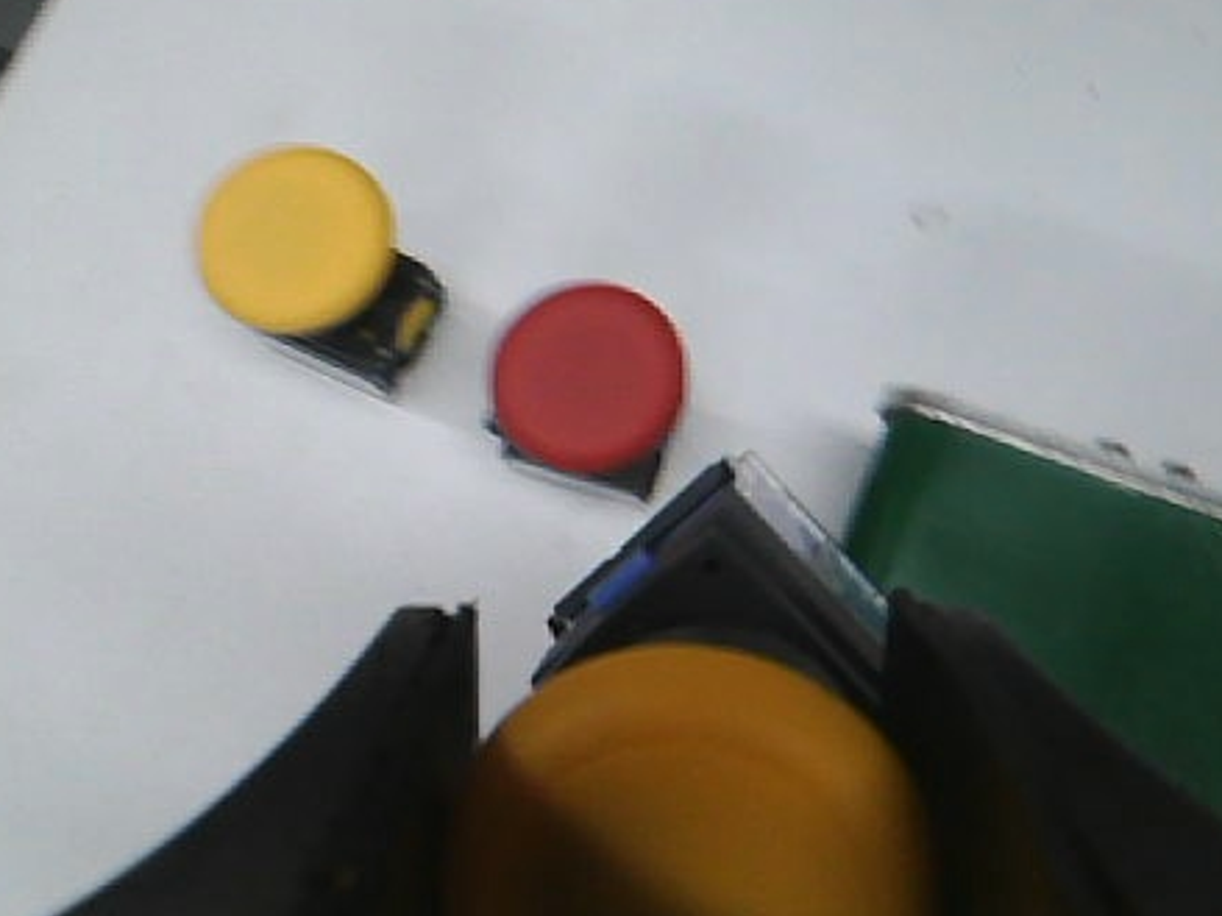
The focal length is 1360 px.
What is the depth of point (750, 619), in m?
0.150
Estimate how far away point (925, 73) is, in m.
0.359
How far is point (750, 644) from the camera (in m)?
0.145
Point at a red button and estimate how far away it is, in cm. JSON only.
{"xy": [585, 371], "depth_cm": 26.1}
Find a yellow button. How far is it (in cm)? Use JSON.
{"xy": [296, 226], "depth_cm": 26.5}
